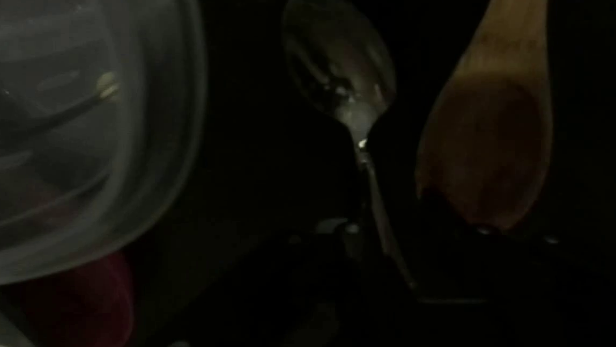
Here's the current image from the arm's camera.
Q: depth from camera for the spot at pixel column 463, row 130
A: It's about 13.5 cm away.
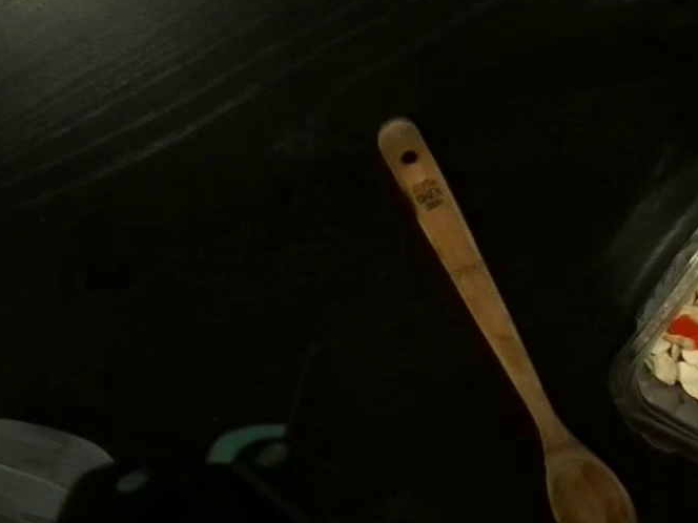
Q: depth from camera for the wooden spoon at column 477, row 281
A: It's about 41.3 cm away.
